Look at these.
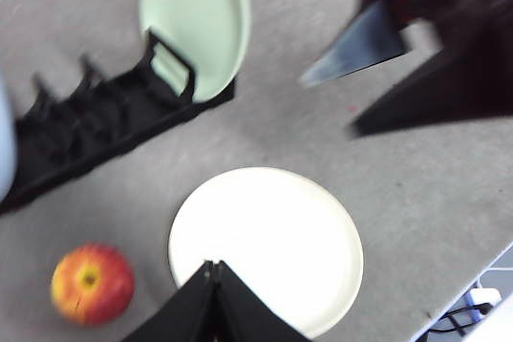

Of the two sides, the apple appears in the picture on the left.
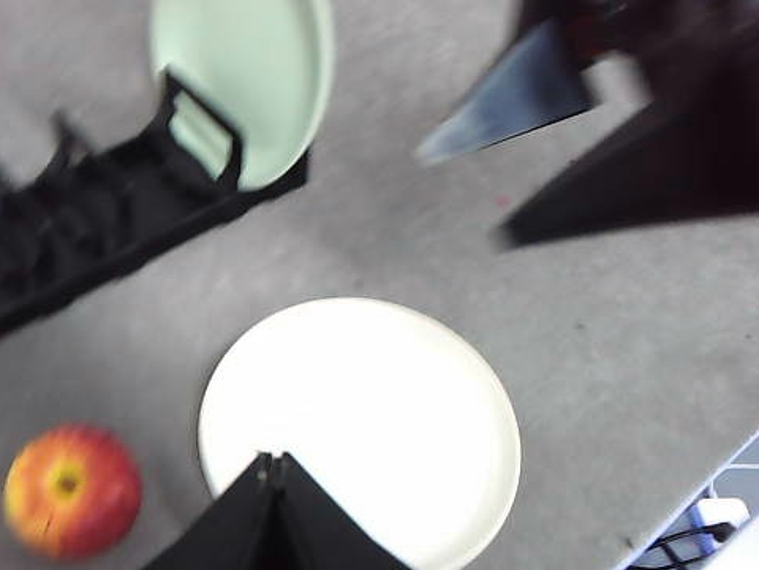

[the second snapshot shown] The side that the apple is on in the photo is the left.
